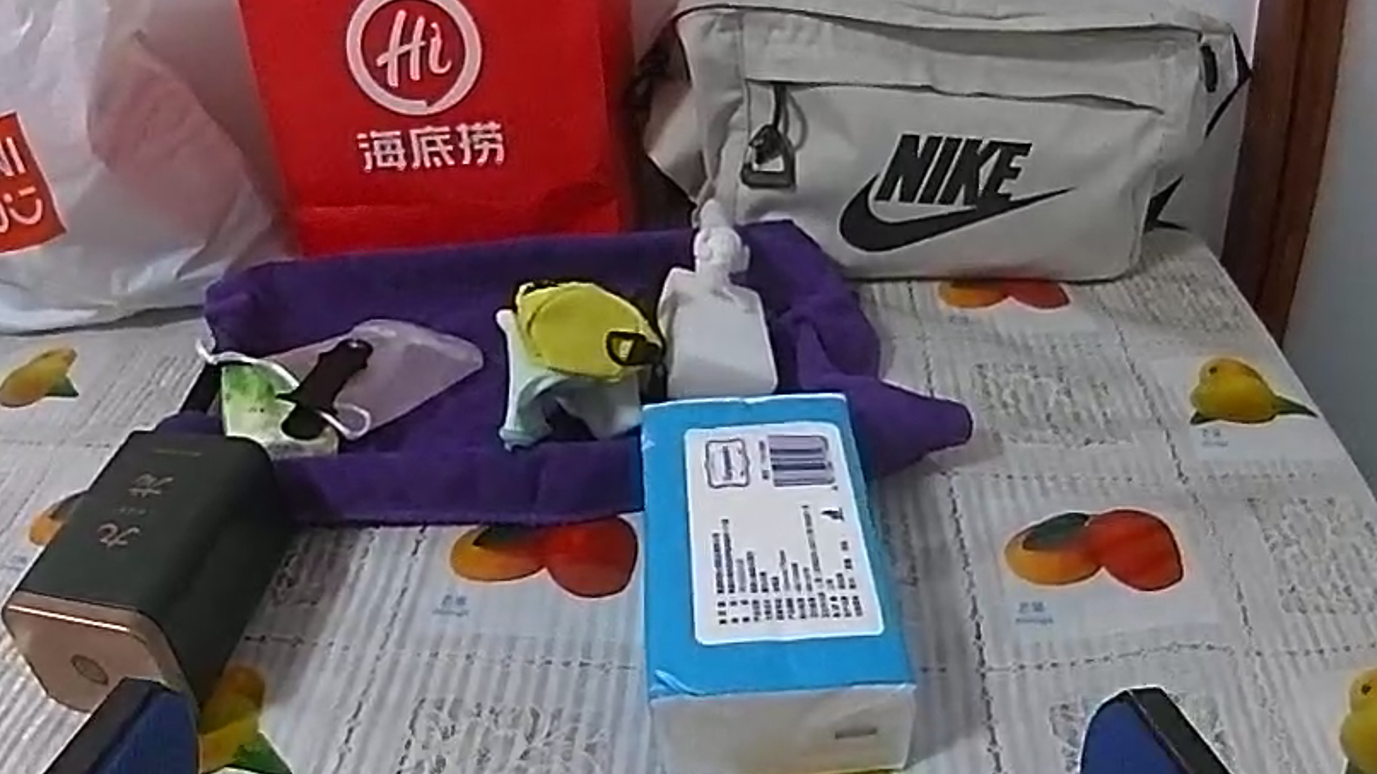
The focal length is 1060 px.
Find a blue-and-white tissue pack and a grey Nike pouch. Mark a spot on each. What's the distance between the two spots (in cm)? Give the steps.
Blue-and-white tissue pack: at (767, 588), depth ≈ 36.2 cm
Grey Nike pouch: at (928, 125), depth ≈ 59.1 cm
Offset in the image plane ≈ 25.8 cm
Depth offset = 59.1 - 36.2 = 22.9 cm
Total distance = √(offset in the image plane² + depth offset²) = √(25.8² + 22.9²) = 34.5 cm
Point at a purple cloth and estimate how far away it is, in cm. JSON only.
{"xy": [434, 465], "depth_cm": 46.8}
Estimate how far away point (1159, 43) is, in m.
0.582
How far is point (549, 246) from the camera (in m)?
0.637
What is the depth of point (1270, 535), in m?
0.433
